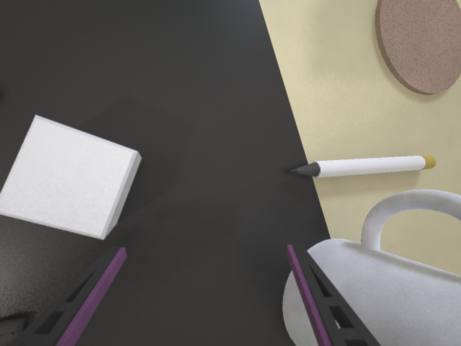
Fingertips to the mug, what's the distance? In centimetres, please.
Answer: 8.2 cm
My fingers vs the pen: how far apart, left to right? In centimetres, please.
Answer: 10.1 cm to the right
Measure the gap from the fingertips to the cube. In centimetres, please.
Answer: 5.9 cm
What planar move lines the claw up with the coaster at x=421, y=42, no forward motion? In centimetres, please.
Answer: 16.2 cm to the right / 9.7 cm up
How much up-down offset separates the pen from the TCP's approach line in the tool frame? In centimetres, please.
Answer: 1.5 cm up
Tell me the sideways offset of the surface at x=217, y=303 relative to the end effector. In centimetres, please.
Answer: 0.3 cm to the right
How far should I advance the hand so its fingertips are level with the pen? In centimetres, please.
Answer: 6.7 cm
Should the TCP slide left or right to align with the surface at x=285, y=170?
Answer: right
